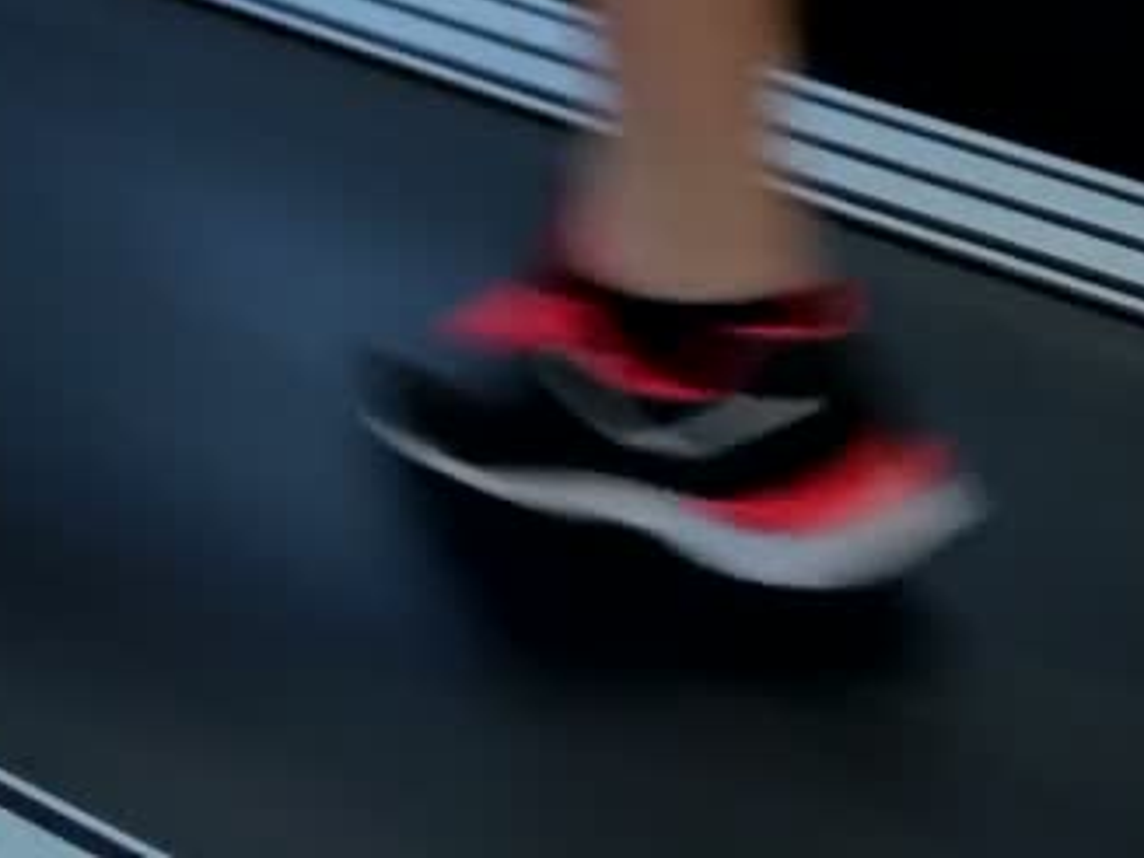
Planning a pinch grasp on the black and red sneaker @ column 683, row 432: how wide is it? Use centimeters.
10cm, roughly.
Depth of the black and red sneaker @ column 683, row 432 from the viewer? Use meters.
Somewhere near 2.04m.
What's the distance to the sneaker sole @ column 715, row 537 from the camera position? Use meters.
It's about 2.07m away.
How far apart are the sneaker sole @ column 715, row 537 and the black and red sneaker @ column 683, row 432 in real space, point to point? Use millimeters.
Around 56mm, point to point.
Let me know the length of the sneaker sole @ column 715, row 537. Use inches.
10in end to end.
